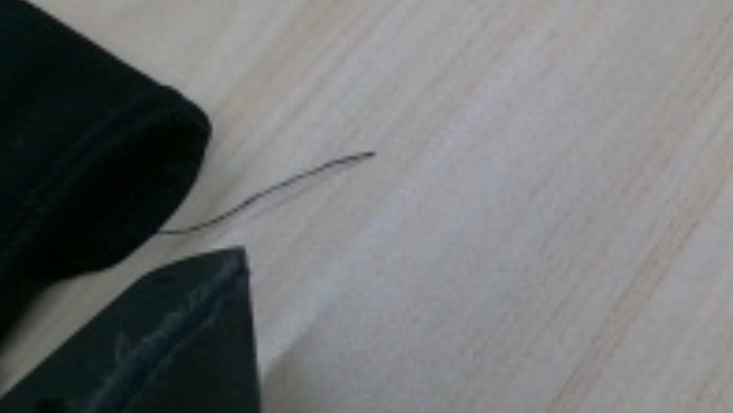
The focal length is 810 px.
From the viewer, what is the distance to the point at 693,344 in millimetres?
103

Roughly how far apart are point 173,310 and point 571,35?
0.083 m

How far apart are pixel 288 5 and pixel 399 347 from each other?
0.065m

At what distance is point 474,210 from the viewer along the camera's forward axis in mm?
118

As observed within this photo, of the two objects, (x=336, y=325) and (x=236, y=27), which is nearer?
(x=336, y=325)

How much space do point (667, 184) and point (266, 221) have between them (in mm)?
60

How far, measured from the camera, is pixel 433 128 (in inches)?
4.99

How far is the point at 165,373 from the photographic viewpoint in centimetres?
7.4

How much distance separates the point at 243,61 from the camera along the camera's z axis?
0.453 ft

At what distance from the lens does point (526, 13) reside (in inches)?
5.35

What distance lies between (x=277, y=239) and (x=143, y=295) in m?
0.038

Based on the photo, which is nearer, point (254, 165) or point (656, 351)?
point (656, 351)

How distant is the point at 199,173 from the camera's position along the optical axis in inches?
5.04

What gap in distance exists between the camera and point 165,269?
3.55 inches

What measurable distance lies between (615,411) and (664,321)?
1.5 cm

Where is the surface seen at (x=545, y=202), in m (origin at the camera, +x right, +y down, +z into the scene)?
(0.027, -0.001, 0.117)

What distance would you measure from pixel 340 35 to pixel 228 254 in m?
0.059

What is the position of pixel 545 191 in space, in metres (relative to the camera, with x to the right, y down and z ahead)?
(0.027, -0.002, 0.118)

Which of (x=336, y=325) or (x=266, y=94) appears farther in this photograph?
(x=266, y=94)

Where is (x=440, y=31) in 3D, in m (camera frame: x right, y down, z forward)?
(0.013, -0.029, 0.136)

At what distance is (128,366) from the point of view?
72 millimetres
